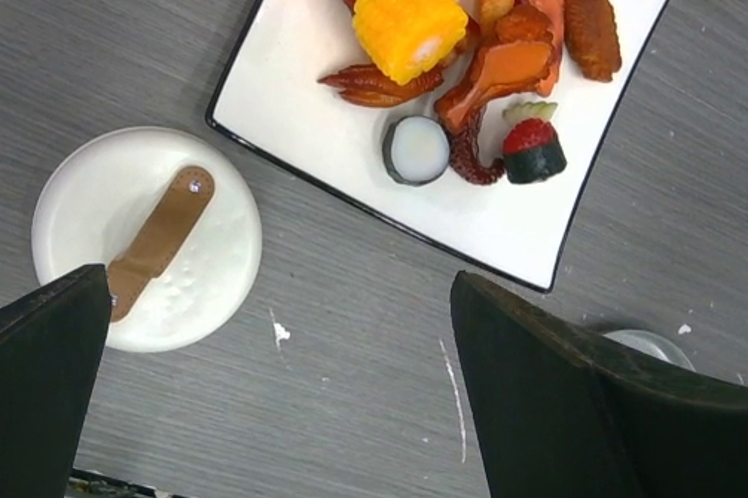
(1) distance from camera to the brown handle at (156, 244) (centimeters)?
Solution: Around 25.0 centimetres
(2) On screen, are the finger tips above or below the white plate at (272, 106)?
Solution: Below
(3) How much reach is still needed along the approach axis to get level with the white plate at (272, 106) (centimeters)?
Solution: Around 13.9 centimetres
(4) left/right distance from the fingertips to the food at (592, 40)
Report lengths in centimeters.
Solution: 16.9 centimetres right
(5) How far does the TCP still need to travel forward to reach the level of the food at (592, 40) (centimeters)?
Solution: Around 19.4 centimetres
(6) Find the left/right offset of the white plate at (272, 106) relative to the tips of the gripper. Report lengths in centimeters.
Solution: 0.6 centimetres left
